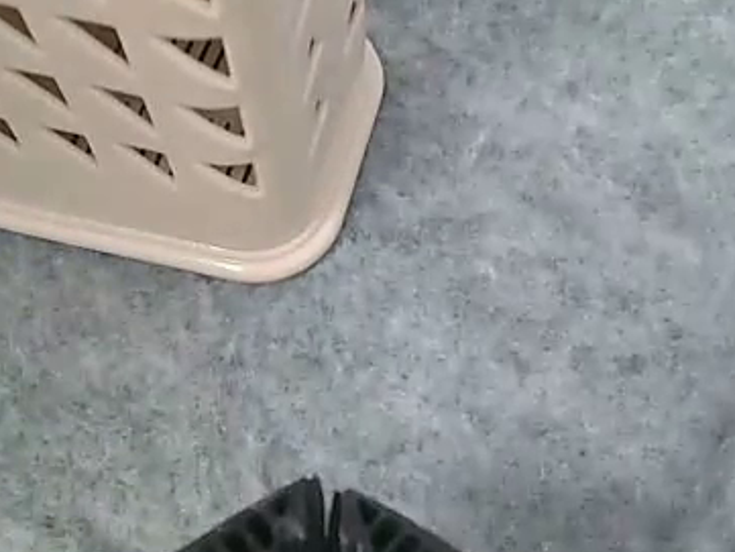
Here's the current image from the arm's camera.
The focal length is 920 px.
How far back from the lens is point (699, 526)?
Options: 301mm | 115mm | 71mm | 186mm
186mm
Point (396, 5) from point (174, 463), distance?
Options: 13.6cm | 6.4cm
13.6cm
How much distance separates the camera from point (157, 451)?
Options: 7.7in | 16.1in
7.7in
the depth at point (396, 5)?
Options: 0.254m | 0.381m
0.254m
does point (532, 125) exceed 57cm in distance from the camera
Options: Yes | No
No
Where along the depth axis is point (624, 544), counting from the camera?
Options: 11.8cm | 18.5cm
18.5cm
